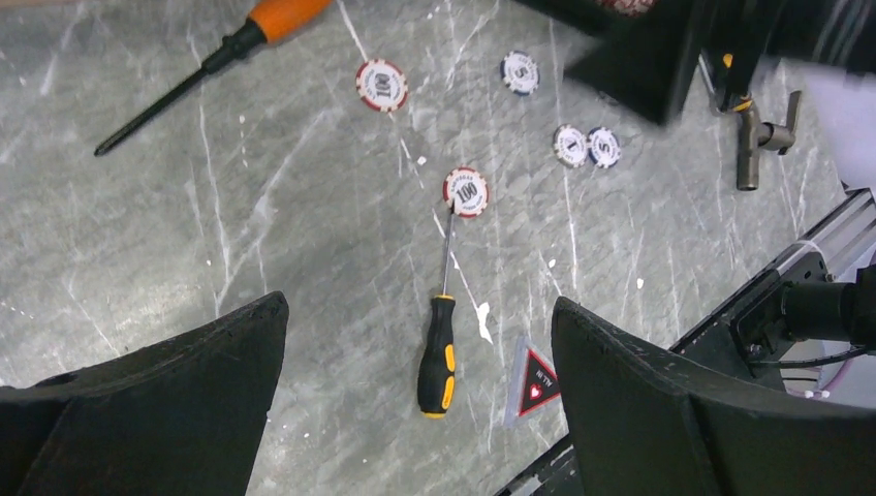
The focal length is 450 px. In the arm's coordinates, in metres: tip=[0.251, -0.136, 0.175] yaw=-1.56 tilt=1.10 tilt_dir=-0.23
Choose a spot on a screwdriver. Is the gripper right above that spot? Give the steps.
Screwdriver: pixel (262, 31)
Where the gripper would land: (323, 312)
Offset right in the picture ≈ -0.052 m
Offset up in the picture ≈ 0.176 m
Picture right, in the arm's axes = (cos(yaw), sin(yaw)) = (cos(-1.56), sin(-1.56)) = (0.011, -1.000)
Picture up, in the arm's axes = (-sin(yaw), cos(yaw)) = (1.000, 0.011)
Move = offset right * picture right + offset up * picture up = -0.052 * (0.011, -1.000) + 0.176 * (1.000, 0.011) = (0.175, 0.054) m
New position = tip + move = (0.251, -0.136) + (0.175, 0.054) = (0.426, -0.082) m
Length of the move = sqrt(0.175^2 + 0.054^2) = 0.183 m
Lined up (within 0.02 m)? 0.183 >= 0.02, so no
